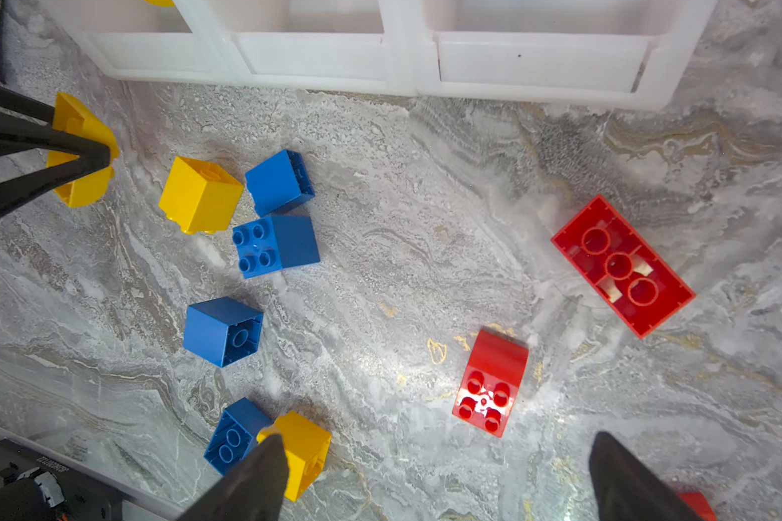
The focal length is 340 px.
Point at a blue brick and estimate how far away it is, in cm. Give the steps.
Pixel: (274, 242)
Edges: (268, 216), (281, 269)
Span in the image = sqrt((281 - 268)^2 + (269 - 216)^2) = 55 px
True span ≈ 3.2 cm
Distance = focal length * true span / span in the image = 340 * 3.2 / 55 = 19.8 cm
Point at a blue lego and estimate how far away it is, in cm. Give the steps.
Pixel: (221, 336)
Edges: (216, 365), (228, 297)
Span in the image = sqrt((228 - 216)^2 + (365 - 297)^2) = 69 px
True span ≈ 4.9 cm
Distance = focal length * true span / span in the image = 340 * 4.9 / 69 = 24.1 cm
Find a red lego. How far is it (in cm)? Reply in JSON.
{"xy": [624, 269], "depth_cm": 16.9}
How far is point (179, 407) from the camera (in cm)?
29.9
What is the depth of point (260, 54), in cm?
19.4
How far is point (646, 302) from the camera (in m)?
0.167
